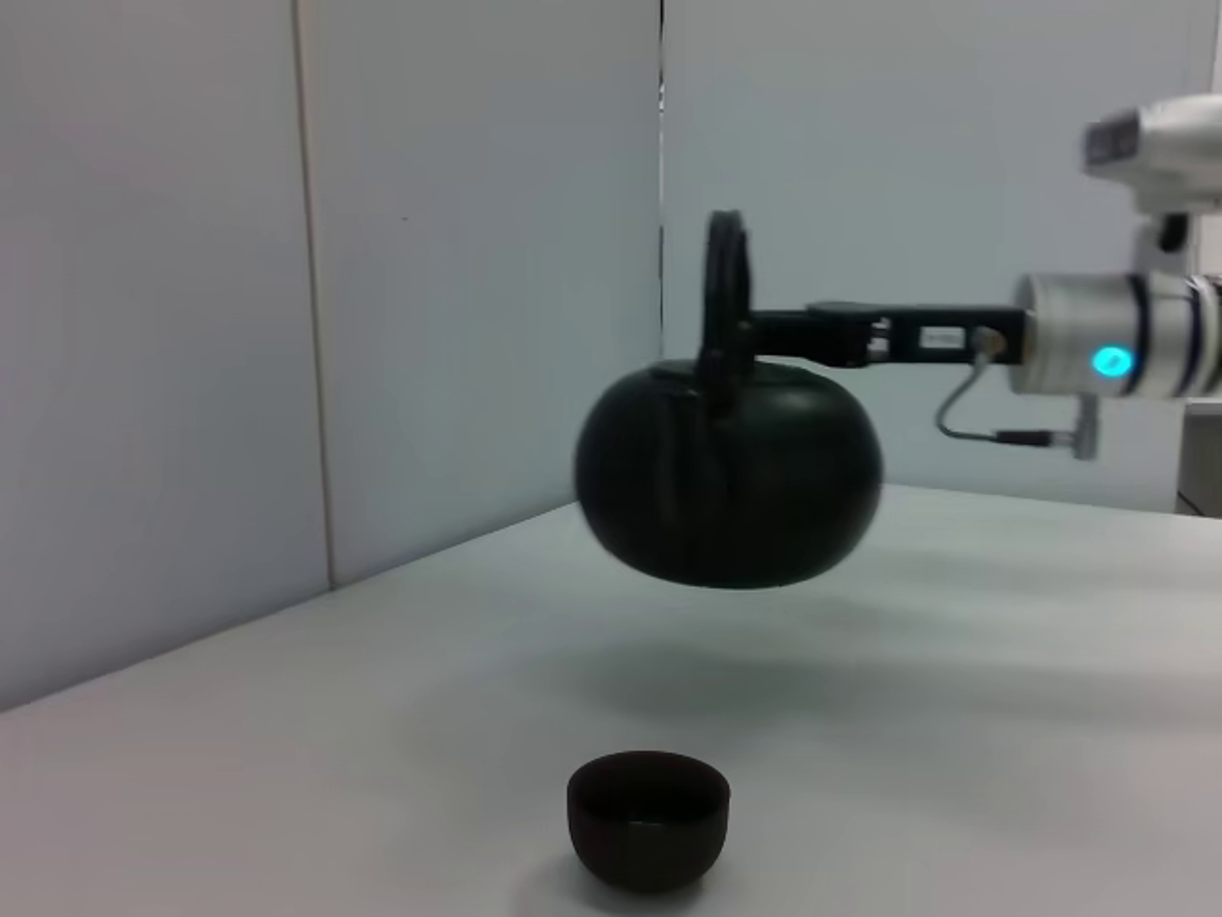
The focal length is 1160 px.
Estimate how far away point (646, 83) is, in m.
0.914
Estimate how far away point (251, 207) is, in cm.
59.5
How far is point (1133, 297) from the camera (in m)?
0.464
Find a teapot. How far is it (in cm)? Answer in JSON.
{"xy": [730, 476], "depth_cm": 42.4}
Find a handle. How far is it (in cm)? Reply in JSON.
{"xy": [726, 306], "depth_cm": 41.9}
